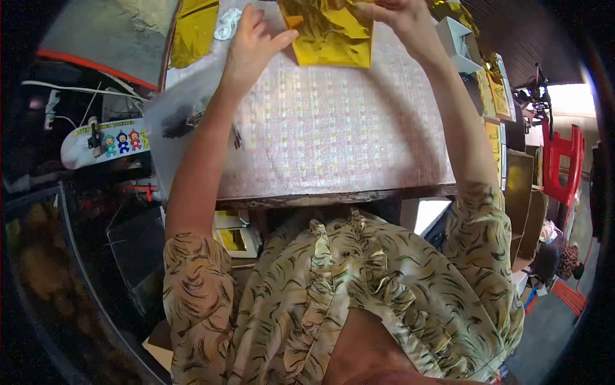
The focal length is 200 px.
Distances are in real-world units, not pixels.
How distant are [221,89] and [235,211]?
708 millimetres

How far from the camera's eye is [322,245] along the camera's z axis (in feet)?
0.827

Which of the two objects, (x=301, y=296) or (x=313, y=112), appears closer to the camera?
(x=301, y=296)

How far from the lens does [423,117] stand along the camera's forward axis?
336mm

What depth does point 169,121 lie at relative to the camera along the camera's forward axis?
0.322 meters

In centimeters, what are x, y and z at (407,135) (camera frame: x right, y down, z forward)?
(20.7, -11.2, 34.4)

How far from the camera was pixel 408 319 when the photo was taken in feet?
0.522

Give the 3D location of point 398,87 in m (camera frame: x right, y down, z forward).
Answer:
(0.192, -0.211, 0.326)

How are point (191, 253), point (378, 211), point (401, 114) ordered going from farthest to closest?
point (378, 211) > point (401, 114) > point (191, 253)

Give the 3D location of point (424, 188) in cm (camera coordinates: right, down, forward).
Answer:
(25.3, -0.6, 35.6)

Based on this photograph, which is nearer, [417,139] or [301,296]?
[301,296]

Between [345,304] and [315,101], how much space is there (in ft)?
1.070

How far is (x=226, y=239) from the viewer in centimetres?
90.8

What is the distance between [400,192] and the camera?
1.179ft

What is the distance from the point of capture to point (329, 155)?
1.154 feet

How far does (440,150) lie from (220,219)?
94.7 cm

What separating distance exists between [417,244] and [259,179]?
0.931ft

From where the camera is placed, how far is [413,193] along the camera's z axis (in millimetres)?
361

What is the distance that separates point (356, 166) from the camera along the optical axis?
1.161 ft

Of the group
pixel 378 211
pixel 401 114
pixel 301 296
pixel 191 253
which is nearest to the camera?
pixel 301 296

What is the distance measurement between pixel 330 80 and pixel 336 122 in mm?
86

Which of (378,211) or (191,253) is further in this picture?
(378,211)

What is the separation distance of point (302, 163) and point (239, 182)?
0.122 meters
